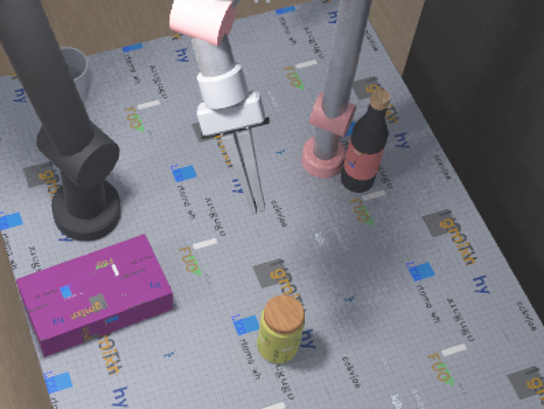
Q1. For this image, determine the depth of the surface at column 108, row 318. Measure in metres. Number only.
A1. 1.54

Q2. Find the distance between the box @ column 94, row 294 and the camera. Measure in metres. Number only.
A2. 1.55

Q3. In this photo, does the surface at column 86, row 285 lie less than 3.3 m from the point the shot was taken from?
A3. Yes.

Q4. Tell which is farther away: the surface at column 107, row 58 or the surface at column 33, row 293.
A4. surface at column 107, row 58

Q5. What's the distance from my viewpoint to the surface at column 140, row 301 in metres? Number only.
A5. 1.55

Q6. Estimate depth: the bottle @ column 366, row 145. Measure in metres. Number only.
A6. 1.66

